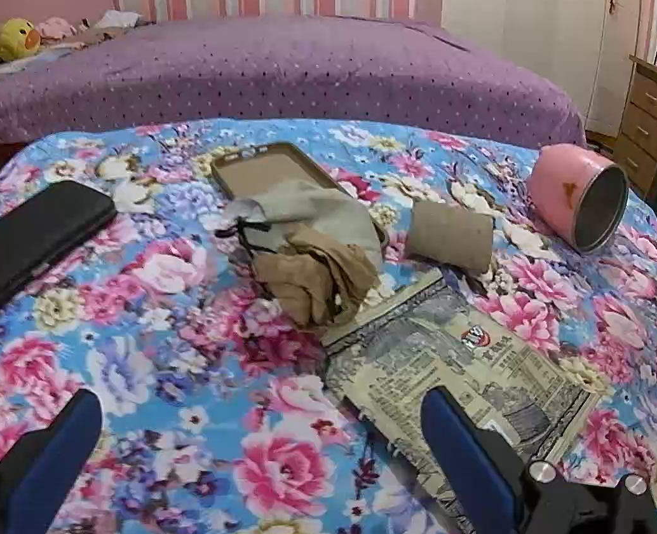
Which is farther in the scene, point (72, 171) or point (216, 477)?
point (72, 171)

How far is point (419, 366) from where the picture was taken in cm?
17.3

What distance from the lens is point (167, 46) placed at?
1.031m

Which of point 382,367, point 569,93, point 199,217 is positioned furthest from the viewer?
point 569,93

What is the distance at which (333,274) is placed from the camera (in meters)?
0.174

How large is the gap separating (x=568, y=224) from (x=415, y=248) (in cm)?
13.3

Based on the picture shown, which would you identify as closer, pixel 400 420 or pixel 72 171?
pixel 400 420

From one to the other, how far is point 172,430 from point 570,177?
11.79 inches

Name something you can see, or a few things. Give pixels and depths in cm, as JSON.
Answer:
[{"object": "floral bedspread", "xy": [144, 339], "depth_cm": 17.7}, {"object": "printed wrapper", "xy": [460, 371], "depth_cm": 17.0}]

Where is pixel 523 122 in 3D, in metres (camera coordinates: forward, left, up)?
(0.877, -0.520, 0.366)

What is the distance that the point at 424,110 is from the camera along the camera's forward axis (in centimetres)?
86.9

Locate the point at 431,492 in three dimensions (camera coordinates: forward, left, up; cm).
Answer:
(13.0, -4.4, -8.6)

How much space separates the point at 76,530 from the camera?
10.0 cm

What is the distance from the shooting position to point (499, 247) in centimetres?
26.0

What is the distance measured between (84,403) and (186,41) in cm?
137.2

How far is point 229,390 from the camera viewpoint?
0.536ft

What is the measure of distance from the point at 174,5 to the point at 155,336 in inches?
115.83

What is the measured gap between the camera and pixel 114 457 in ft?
0.424
